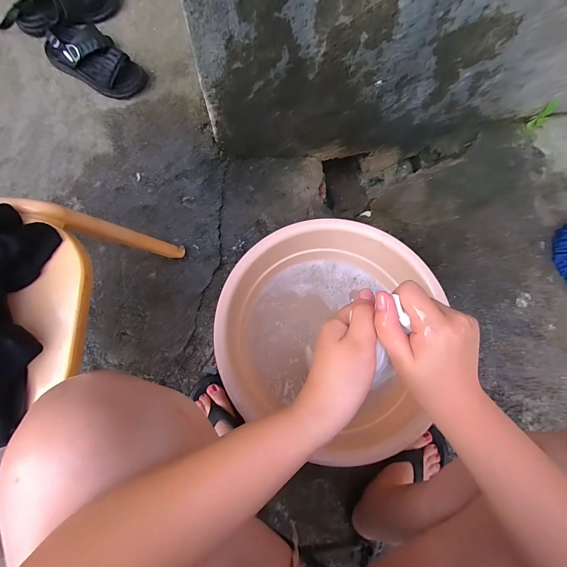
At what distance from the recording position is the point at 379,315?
0.836 feet

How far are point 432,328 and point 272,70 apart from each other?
552 millimetres

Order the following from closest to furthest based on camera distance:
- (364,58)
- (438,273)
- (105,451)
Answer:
(105,451) → (364,58) → (438,273)

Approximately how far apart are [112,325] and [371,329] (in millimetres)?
620

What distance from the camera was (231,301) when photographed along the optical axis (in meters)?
0.575

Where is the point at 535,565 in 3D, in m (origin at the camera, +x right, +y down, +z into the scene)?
(0.190, 0.213, 0.232)

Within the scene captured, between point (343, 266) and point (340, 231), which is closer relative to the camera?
point (340, 231)

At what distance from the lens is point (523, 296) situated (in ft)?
2.333

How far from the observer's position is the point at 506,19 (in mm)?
543

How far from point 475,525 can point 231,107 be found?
75.1 centimetres

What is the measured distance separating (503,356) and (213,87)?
813mm

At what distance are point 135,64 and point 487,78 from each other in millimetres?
773

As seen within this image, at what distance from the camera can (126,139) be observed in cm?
69.7

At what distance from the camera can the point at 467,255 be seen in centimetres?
74.6

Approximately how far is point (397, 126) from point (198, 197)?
20.28 inches

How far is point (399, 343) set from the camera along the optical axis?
251 mm

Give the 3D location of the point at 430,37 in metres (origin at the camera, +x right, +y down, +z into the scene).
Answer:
(0.265, -0.445, 0.553)

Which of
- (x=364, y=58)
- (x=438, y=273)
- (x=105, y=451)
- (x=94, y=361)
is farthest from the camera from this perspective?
(x=438, y=273)

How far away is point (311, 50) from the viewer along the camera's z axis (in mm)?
540

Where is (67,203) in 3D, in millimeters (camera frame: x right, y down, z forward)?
(-483, -180, 684)

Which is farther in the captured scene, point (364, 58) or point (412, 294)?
point (364, 58)

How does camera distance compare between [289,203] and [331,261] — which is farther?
[289,203]

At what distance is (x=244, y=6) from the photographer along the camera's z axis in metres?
0.459
